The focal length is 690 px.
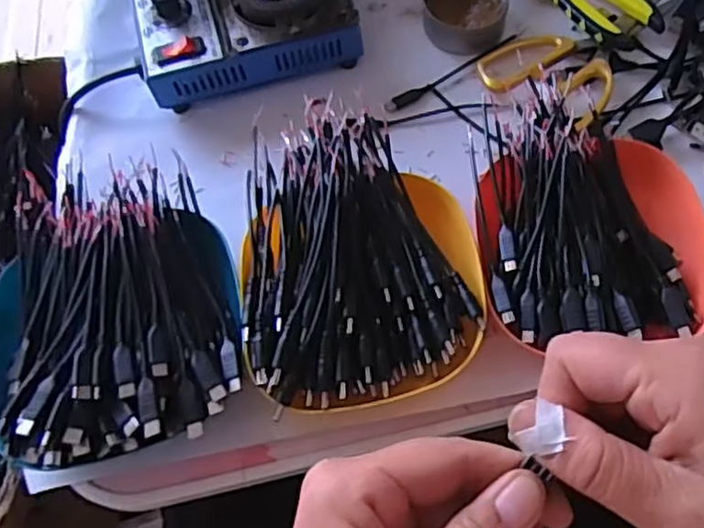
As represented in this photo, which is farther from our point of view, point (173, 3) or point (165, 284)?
point (173, 3)

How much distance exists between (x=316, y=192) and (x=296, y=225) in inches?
0.92

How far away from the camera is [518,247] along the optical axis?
1.292ft

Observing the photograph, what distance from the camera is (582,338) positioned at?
229mm

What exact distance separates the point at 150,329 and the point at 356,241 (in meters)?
0.12

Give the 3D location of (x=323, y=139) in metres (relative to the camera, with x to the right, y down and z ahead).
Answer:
(-0.016, -0.076, 0.418)

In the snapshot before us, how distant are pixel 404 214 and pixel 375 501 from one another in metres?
0.22

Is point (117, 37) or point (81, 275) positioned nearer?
point (81, 275)

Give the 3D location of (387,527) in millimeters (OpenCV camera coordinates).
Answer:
(12, 81, 221)

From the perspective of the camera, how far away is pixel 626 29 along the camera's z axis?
0.48 metres

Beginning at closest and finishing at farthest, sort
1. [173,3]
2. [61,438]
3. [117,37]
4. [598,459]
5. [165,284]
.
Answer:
[598,459]
[61,438]
[165,284]
[173,3]
[117,37]

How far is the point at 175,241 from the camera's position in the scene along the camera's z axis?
0.42m

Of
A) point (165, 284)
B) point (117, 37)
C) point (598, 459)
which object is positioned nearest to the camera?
point (598, 459)

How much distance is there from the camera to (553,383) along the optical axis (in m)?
0.23

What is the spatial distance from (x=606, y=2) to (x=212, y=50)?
294 mm

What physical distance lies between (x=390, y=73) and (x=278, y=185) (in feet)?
0.45

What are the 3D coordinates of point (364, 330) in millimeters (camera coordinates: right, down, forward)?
(8, 35, 381)

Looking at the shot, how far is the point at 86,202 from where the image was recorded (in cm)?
43.0

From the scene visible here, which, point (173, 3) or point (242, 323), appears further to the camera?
point (173, 3)

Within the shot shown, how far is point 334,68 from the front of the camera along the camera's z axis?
0.51m

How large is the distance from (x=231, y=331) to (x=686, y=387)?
25.6 centimetres

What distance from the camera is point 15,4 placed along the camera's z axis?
4.301 feet

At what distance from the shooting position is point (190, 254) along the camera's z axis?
0.42m
